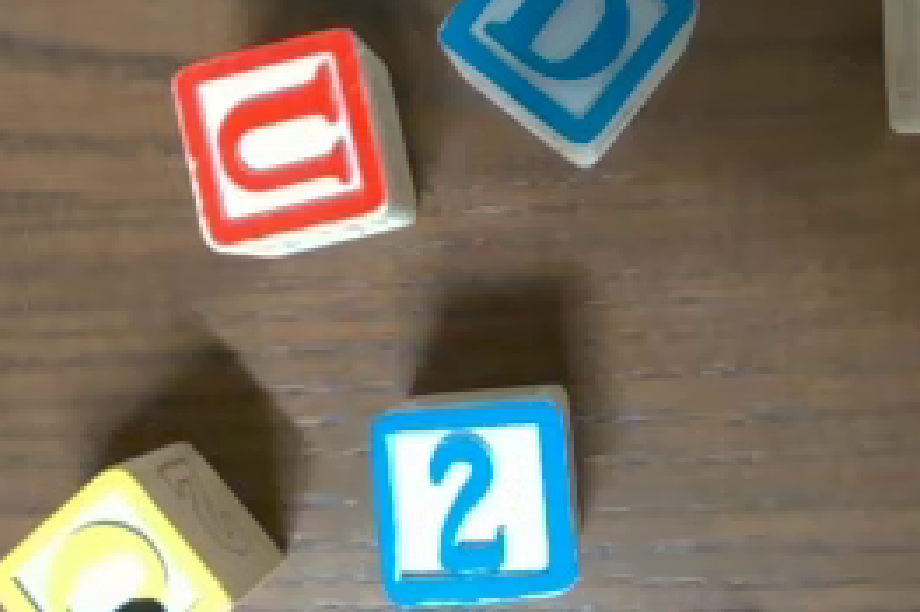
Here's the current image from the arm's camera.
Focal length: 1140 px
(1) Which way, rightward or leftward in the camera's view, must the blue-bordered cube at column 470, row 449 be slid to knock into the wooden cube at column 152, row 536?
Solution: leftward
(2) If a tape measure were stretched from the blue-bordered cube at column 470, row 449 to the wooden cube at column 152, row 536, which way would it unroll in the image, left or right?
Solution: left
